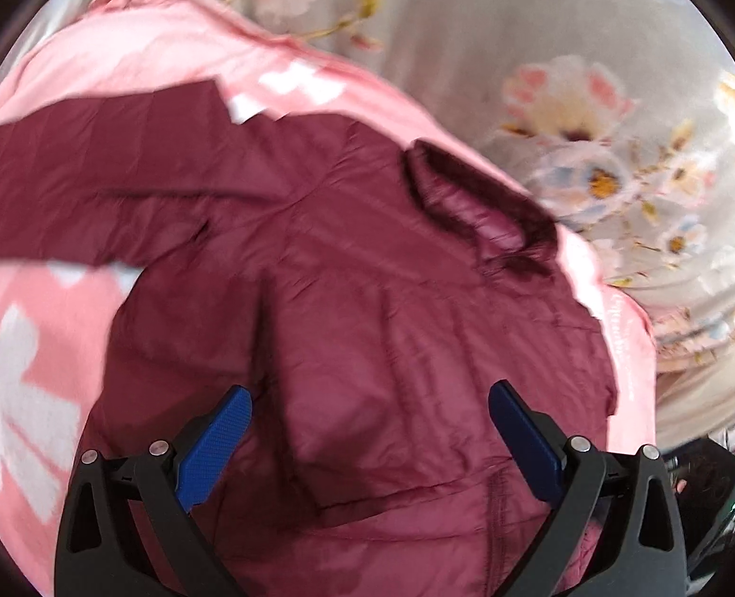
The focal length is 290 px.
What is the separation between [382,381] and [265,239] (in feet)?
0.354

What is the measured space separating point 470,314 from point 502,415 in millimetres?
141

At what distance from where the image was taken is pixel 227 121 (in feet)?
0.566

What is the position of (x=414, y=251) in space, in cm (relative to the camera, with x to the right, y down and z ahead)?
(3.7, -3.8, 23.0)

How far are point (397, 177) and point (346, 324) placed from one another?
17.1cm

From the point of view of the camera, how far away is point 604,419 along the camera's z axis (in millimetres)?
270

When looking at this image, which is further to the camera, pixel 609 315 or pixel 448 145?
pixel 609 315

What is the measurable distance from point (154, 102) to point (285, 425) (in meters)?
0.264

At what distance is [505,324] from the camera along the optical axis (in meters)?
0.250

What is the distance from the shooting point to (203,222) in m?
0.148

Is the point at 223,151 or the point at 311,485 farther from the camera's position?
the point at 223,151

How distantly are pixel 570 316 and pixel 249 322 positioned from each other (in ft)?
1.247

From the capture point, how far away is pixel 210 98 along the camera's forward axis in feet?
0.546

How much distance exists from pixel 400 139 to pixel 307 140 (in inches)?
6.11

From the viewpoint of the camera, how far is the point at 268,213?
0.578 feet

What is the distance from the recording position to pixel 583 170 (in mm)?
357

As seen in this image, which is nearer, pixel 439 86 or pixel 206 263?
pixel 206 263

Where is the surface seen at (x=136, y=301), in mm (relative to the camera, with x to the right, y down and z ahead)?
(-117, 2, 114)

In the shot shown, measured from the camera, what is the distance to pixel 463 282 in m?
0.246

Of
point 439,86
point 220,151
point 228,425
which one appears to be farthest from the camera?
point 439,86

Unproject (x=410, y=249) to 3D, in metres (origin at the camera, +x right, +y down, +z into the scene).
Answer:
(0.034, -0.039, 0.228)

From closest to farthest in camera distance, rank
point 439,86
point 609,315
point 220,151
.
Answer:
1. point 220,151
2. point 439,86
3. point 609,315

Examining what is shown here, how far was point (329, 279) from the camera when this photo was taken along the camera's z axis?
0.176 meters
